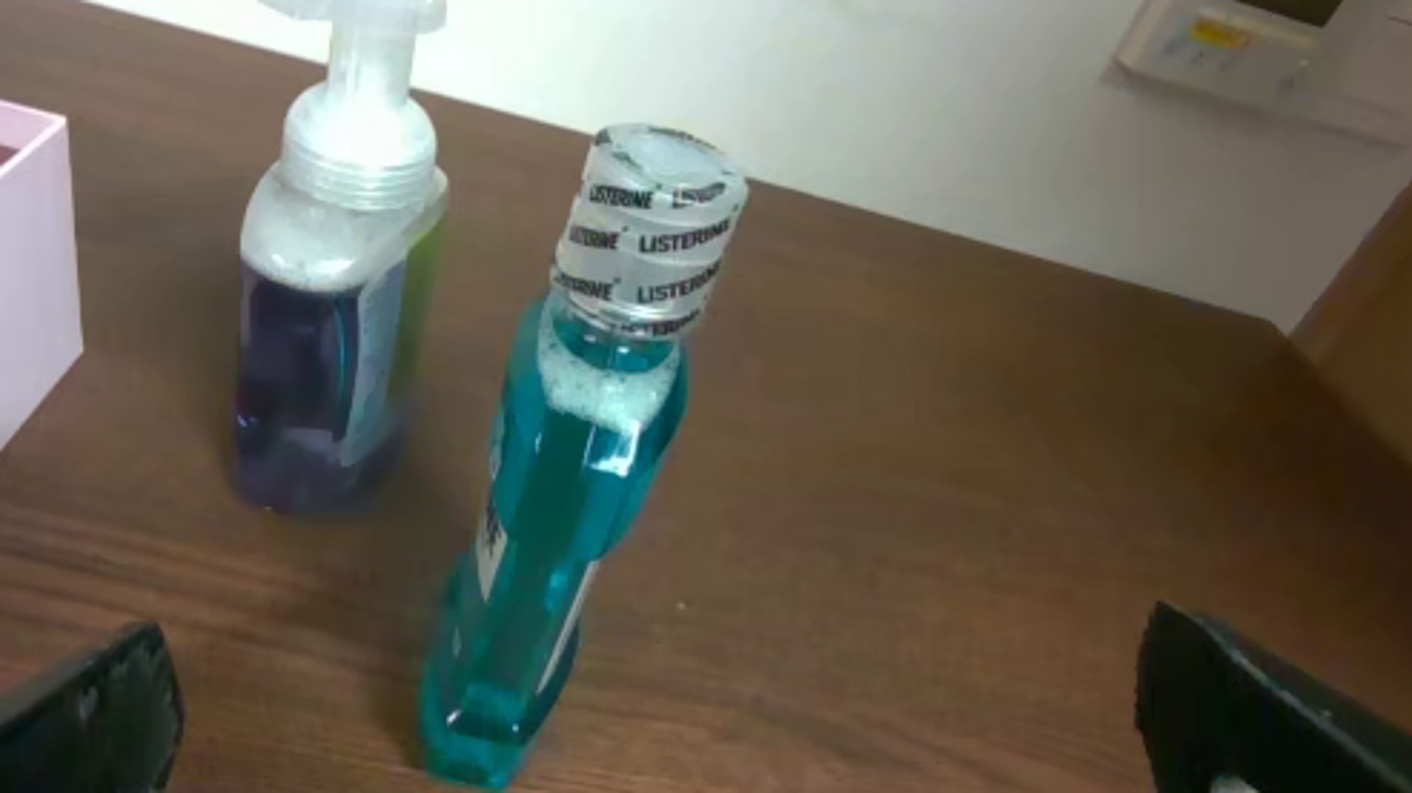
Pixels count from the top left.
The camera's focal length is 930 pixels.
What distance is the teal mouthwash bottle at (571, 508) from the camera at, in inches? 7.5 in
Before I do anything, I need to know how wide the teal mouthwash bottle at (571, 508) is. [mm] 35 mm
